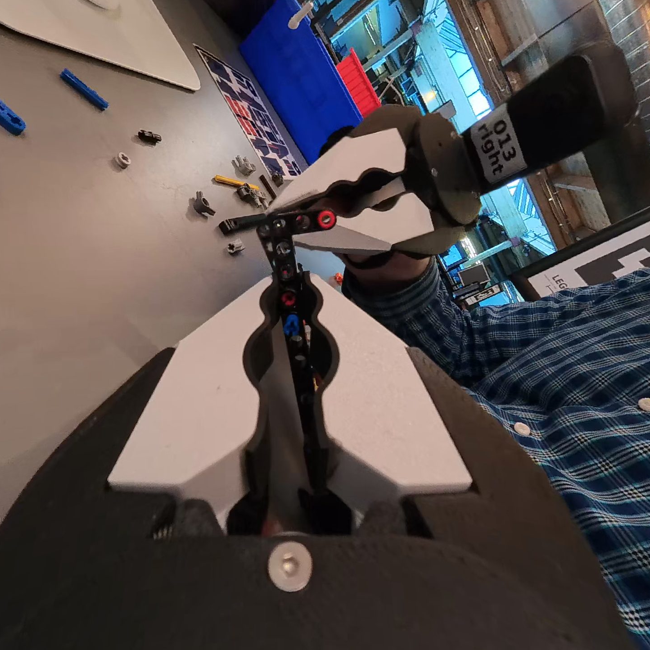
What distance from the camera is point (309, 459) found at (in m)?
0.201

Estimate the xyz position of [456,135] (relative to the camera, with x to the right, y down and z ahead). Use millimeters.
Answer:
(86, -126, 246)

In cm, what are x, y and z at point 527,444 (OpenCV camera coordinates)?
(14.1, 8.4, 27.3)

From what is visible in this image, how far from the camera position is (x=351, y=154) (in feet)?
0.613

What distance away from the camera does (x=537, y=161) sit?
215 mm

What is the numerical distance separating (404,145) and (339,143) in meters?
0.050

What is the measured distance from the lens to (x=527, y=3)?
3.465 metres

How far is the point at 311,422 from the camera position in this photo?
0.141m

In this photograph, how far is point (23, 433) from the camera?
10.0cm

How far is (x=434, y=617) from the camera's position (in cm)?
4.7

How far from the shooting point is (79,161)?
0.162m

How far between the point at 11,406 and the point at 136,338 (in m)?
0.054

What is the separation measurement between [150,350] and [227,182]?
0.187m

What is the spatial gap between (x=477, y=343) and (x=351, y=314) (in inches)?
13.37

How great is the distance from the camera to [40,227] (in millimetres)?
131

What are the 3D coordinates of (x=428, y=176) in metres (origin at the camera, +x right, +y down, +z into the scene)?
(0.060, -0.090, 0.222)

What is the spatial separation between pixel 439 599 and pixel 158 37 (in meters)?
0.401

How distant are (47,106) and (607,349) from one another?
41.7 centimetres
